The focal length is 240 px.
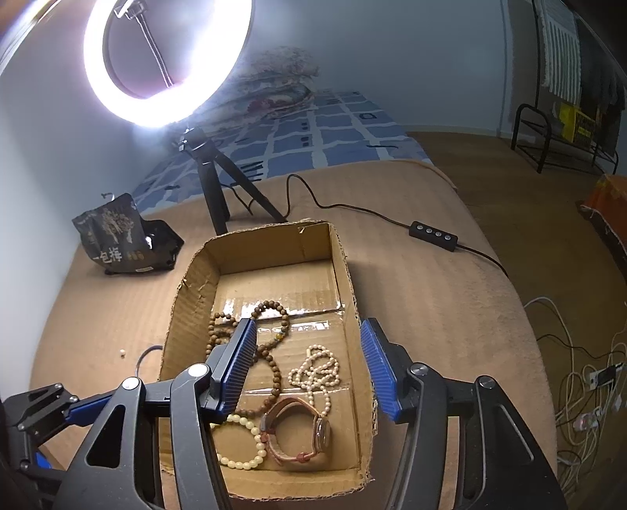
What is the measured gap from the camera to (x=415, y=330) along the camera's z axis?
0.223 meters

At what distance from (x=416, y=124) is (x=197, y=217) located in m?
1.538

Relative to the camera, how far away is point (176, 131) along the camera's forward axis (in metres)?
0.870

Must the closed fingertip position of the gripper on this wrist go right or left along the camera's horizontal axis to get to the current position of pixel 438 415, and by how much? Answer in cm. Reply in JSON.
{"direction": "right", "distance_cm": 3.7}

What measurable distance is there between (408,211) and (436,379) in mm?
322

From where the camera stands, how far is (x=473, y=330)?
20.6 cm

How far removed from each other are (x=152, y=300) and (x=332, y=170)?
410mm

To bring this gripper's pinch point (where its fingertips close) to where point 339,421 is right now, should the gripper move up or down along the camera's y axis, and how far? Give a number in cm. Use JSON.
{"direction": "down", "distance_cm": 10.3}

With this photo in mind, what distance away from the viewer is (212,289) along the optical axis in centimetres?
29.0

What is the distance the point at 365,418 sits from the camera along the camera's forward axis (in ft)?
0.485

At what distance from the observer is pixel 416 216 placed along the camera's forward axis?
13.24 inches

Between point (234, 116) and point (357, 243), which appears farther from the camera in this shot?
point (234, 116)

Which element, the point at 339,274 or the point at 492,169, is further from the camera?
the point at 492,169

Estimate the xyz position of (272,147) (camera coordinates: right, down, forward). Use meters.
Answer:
(-0.107, -0.336, 0.656)

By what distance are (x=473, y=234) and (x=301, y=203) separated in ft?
0.931

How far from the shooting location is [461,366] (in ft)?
0.611

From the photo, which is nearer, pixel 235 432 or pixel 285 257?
pixel 235 432

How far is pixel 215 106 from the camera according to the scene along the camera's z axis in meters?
0.824

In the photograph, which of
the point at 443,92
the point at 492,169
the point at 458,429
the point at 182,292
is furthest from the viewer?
the point at 443,92

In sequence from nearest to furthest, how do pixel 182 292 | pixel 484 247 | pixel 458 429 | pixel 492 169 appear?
pixel 458 429 < pixel 182 292 < pixel 484 247 < pixel 492 169

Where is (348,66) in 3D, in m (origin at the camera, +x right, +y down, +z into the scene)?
(0.233, -1.135, 1.063)

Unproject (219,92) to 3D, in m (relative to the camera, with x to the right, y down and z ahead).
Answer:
(-0.373, -0.701, 0.779)

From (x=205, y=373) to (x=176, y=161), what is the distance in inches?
39.03

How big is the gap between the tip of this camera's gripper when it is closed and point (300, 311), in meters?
0.131

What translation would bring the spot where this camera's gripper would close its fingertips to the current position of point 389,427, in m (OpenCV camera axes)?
(0.070, 0.110, 0.037)

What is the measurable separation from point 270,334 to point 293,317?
3.1 centimetres

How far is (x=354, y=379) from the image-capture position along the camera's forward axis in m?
0.191
